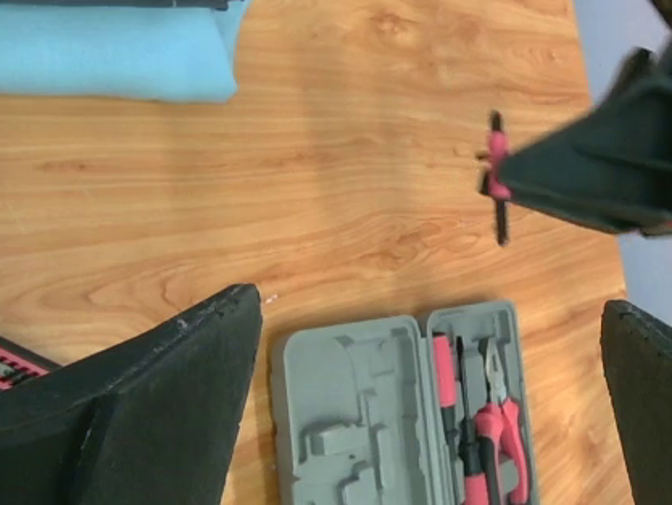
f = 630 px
the tool case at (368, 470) offset from gripper (L/R) - left: 4.2cm
the tool case distance along gripper axis - 6.2cm
